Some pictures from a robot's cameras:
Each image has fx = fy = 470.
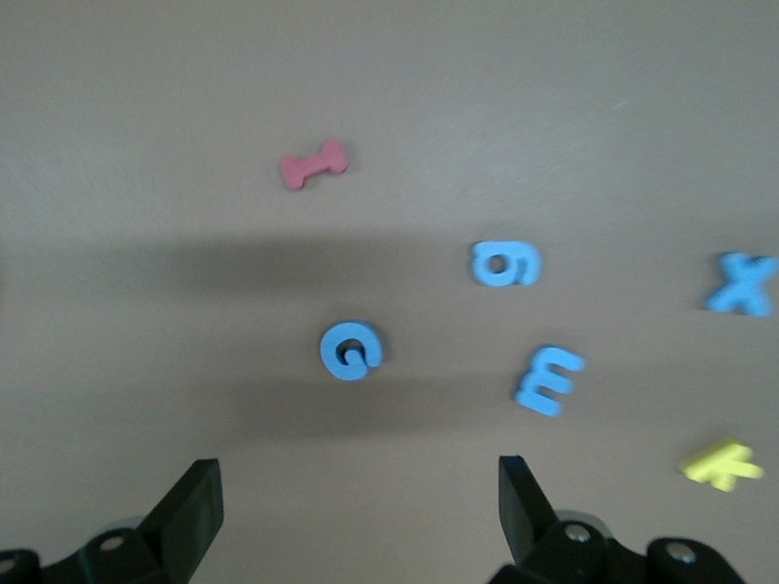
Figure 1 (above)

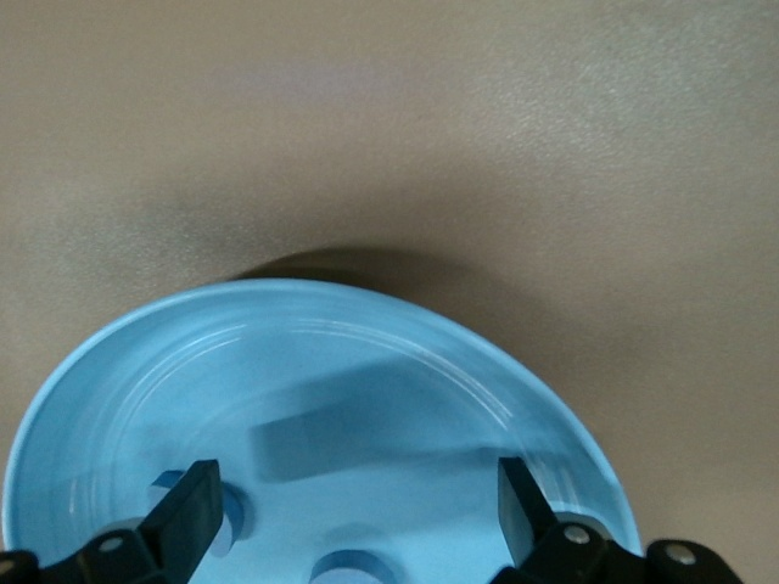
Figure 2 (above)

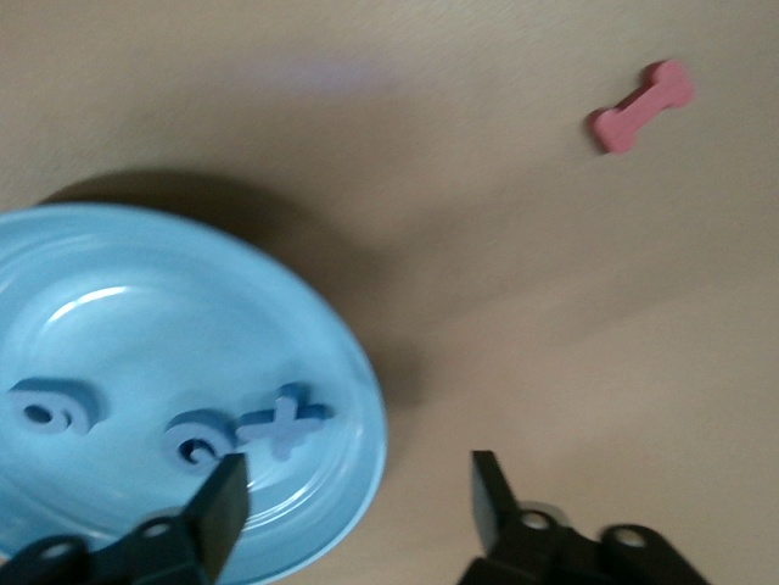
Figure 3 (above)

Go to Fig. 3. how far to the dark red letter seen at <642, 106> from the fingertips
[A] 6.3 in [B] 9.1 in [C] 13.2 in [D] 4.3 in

[A]

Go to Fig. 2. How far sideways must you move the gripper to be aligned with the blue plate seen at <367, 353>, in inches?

Right 0.1 in

